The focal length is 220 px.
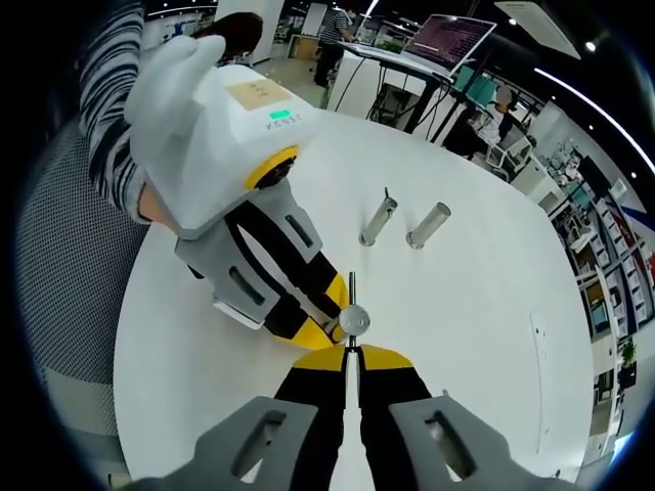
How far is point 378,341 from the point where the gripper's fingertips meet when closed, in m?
0.067

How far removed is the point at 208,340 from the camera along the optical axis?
141 millimetres

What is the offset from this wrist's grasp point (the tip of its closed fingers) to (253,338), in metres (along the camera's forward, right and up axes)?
(0.029, -0.075, -0.009)

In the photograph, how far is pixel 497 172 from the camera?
2618mm

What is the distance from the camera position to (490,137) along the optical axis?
1.541 m

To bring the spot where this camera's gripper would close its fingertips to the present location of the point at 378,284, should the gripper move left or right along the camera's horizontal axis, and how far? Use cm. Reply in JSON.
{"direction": "right", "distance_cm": 3.3}

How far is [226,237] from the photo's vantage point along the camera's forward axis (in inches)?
4.02

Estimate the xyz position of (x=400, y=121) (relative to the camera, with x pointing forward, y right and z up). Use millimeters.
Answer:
(1891, 612, 1329)

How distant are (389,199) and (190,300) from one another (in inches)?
7.82

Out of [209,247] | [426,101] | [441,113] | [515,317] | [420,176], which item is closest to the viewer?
[209,247]

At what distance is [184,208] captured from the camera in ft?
0.205

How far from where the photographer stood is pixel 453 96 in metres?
1.303

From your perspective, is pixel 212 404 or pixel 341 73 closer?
pixel 212 404

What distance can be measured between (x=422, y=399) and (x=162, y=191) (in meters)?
0.119

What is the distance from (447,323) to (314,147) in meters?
0.306

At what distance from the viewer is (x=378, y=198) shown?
28.3 cm

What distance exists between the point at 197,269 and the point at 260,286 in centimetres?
3.7

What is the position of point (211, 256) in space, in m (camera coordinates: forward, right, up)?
(0.095, -0.065, -0.003)

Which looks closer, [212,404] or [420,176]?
[212,404]

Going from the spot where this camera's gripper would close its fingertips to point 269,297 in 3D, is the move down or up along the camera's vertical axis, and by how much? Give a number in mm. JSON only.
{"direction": "up", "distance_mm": 35}

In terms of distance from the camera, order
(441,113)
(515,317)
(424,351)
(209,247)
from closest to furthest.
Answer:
(209,247)
(424,351)
(515,317)
(441,113)

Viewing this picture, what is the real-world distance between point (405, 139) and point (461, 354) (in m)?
0.432

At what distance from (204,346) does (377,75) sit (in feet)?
6.429

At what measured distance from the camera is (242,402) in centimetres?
12.3

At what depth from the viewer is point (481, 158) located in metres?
1.761

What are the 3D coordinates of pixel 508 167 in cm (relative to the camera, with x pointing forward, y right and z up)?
(245.2, 260.3, 129.6)

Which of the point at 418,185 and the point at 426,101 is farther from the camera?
the point at 426,101
